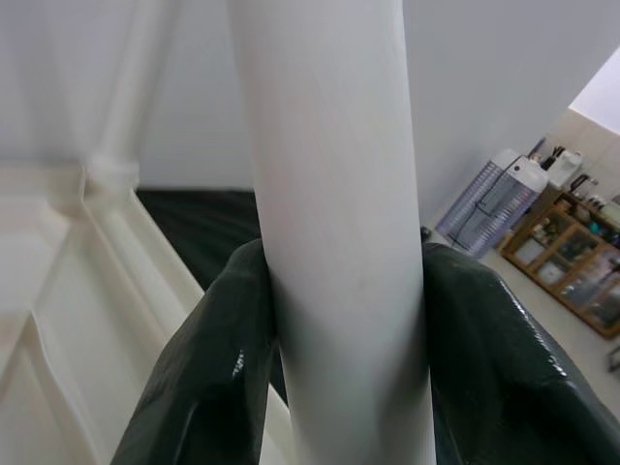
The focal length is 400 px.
Q1. Can you tell me whether point (81, 282) or the leg at (338, 194) is closer to the camera?
A1. The leg at (338, 194).

Q2. Which is farther away in this picture, point (36, 141) or point (411, 350)?
A2. Point (36, 141).

Q3. Tell which is farther away: point (370, 330) or point (81, 251).
A3. Point (81, 251).

Q4. Depth of point (314, 211) from the viewer? I need it in millimeters. A rough figure will do.
A4. 71 millimeters.

Q5. Please report the distance between the lens and point (269, 146). I need it in millimeters. A rough figure will do.
A5. 73 millimeters.

Q6. So how far is the leg at (338, 194) from point (269, 146)? I need it in millimeters. A rough figure will do.
A6. 16 millimeters.

